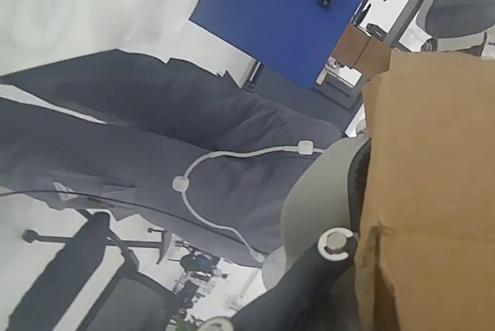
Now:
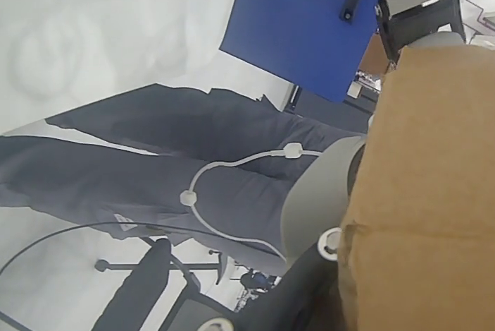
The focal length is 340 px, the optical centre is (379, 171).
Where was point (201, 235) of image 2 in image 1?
[153, 213]
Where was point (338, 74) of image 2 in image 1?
[312, 60]
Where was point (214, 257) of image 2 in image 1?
[156, 236]
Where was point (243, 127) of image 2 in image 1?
[203, 102]
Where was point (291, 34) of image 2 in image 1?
[265, 15]
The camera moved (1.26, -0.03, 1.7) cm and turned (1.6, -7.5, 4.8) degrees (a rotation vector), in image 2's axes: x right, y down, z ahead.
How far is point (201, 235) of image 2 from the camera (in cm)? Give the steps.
Same point in image 1: (153, 213)
Lens distortion: too large to triangulate
Depth by eye ≈ 76.3 cm
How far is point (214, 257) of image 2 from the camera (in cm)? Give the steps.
Same point in image 1: (156, 236)
Lens distortion: too large to triangulate
Depth by eye ≈ 168.1 cm
